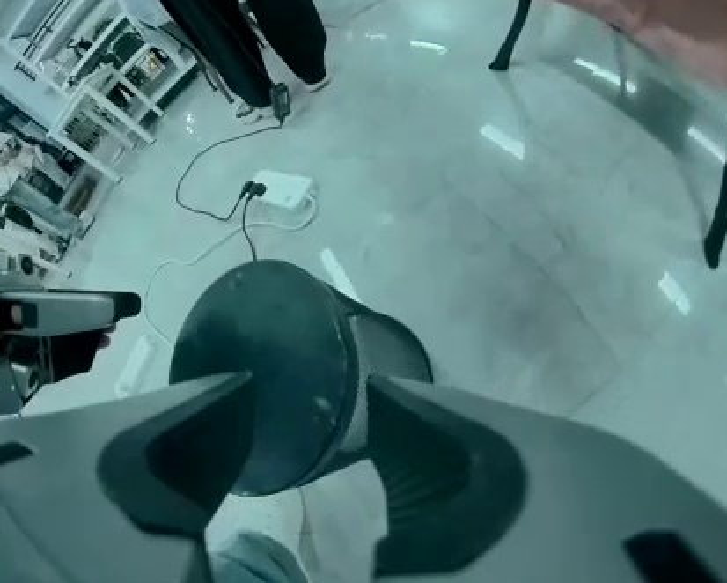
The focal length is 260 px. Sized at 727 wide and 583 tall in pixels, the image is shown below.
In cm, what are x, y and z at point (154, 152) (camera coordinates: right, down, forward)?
(-151.7, -99.4, 140.2)

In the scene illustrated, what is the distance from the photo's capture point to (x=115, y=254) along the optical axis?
1.022 m

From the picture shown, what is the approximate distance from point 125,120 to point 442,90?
2.320m

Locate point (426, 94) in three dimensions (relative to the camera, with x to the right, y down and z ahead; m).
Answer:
(0.184, -0.499, 0.581)

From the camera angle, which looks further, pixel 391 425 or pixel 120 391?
pixel 120 391

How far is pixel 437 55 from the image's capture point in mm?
621

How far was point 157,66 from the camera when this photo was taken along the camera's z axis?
171.7 cm

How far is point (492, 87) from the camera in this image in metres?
0.515

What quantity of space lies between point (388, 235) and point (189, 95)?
2.548 metres

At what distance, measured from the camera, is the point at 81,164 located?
1.924m

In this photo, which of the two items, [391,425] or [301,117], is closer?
[391,425]

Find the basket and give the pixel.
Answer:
(273, 374)

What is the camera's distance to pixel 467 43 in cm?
59.7

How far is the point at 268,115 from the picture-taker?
85.0cm

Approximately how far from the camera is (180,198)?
2.952 feet

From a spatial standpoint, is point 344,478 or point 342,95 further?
point 342,95

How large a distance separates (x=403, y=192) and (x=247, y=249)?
40.5 centimetres

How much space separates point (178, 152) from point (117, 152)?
2.145 m
